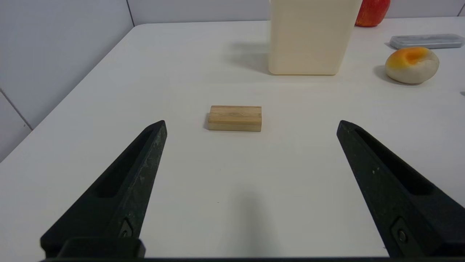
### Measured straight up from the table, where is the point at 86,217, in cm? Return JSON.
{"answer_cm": 12.4}

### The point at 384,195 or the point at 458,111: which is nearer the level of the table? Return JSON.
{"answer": "point at 458,111"}

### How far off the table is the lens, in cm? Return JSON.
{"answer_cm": 18.6}

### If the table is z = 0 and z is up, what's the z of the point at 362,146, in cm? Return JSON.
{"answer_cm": 11.3}

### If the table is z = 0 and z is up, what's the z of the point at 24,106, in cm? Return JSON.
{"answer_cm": 2.2}

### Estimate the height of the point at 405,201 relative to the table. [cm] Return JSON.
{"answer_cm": 11.8}

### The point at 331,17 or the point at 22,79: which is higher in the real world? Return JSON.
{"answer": "point at 331,17"}

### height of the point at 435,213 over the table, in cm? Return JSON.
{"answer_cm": 12.1}

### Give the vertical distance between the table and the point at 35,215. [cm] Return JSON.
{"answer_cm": 0.0}

